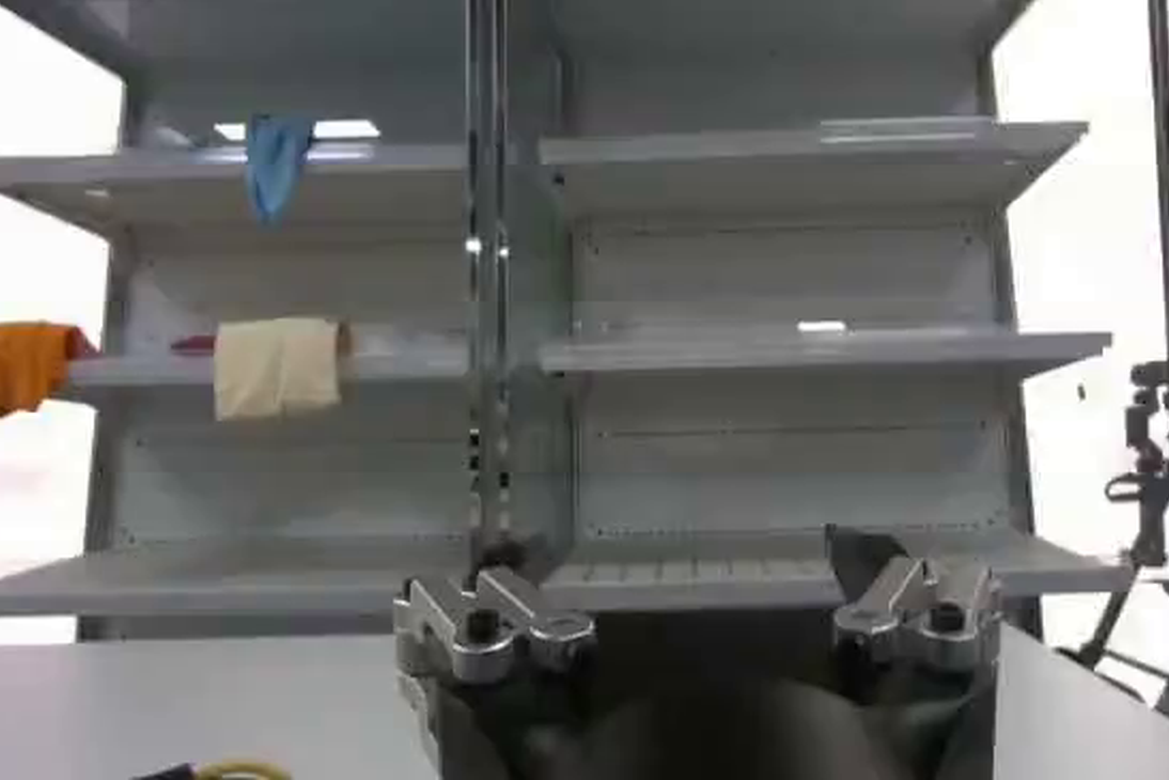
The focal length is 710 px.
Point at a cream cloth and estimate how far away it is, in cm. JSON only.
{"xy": [274, 355], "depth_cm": 110.8}
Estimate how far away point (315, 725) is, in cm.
44.6
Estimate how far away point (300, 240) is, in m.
1.51
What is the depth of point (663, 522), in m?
1.46
